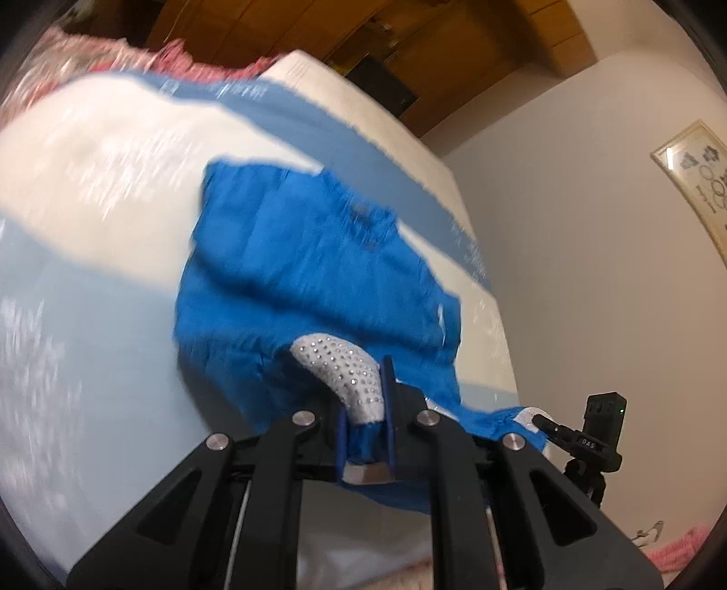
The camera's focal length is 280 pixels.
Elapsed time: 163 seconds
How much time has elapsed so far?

163 seconds

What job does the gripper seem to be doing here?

Folding a blue garment

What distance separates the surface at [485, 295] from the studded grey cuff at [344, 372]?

77.0 cm

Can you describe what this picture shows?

A black gripper is at a partly folded blue garment with pale studded trim, spread on a blue-and-cream striped cover, with a plain wall and wooden furniture behind.

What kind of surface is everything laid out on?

It is a bed-like surface with a cover in wide pale blue and cream bands.

